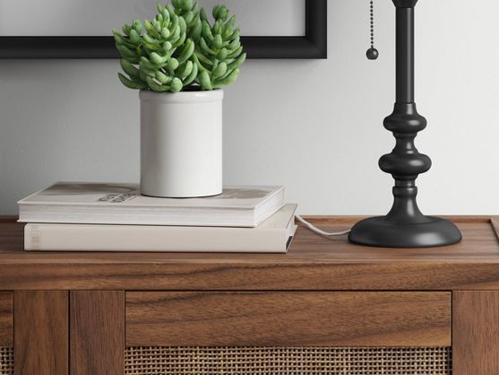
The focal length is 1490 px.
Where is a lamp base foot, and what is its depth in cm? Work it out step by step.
Pixel: (404, 232)
Edges: (349, 232), (460, 233)
Size in pixels = √((460 - 349)² + (233 - 232)²) = 111 px
Actual size ≈ 12.8 cm
Depth = focal length · actual size / size in pixels = 1490 · 12.8 / 111 = 171.8 cm
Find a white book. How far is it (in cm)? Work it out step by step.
Pixel: (164, 237)
Edges: (24, 239), (293, 234)
Size in pixels = √((293 - 24)² + (239 - 234)²) = 269 px
Actual size ≈ 30.3 cm
Depth = focal length · actual size / size in pixels = 1490 · 30.3 / 269 = 167.8 cm
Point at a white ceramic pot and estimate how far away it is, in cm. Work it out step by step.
Pixel: (181, 143)
Edges: (181, 91), (181, 197)
Size in pixels = 197 - 91 = 106 px
Actual size ≈ 12.3 cm
Depth = focal length · actual size / size in pixels = 1490 · 12.3 / 106 = 172.9 cm
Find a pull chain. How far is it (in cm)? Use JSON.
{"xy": [372, 48], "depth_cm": 181.5}
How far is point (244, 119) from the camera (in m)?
1.96
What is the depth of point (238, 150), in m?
1.97
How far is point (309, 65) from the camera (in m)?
1.96
